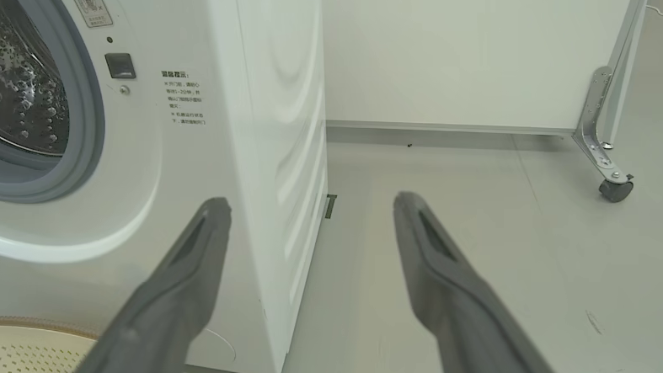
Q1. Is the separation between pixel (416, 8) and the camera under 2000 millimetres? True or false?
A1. True

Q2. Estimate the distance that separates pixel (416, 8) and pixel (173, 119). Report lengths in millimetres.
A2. 671 millimetres

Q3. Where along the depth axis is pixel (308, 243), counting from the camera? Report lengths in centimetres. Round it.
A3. 71 centimetres

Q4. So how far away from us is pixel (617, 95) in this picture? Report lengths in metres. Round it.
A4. 0.92 metres

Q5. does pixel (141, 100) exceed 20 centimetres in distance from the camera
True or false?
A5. True

